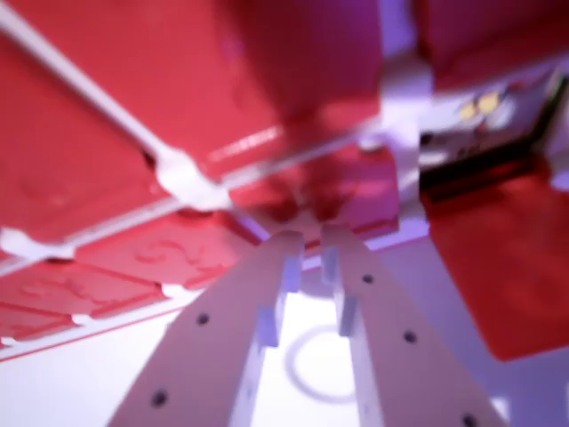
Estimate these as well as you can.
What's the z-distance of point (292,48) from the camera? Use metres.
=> 0.031m.
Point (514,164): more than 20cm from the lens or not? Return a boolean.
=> False
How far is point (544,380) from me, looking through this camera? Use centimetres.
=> 10.1cm.
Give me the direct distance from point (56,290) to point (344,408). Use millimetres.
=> 103mm.
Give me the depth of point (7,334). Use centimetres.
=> 9.2cm.
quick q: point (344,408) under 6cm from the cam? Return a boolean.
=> False
